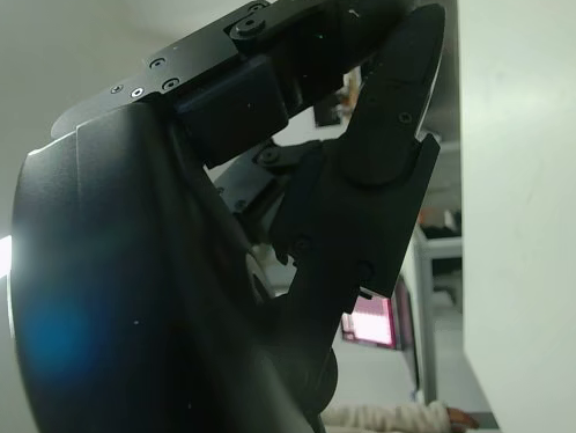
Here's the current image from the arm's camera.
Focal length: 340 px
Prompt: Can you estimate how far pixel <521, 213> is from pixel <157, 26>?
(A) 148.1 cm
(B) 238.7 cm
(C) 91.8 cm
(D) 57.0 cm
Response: (B)

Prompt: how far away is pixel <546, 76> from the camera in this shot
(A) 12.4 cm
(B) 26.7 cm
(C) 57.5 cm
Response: (B)

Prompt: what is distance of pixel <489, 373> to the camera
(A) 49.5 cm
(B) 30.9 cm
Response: (A)

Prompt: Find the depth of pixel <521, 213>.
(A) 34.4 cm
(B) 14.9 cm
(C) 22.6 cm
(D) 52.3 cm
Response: (A)

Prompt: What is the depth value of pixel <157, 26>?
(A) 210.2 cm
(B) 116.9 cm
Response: (A)

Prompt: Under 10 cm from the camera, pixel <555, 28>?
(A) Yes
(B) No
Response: (B)

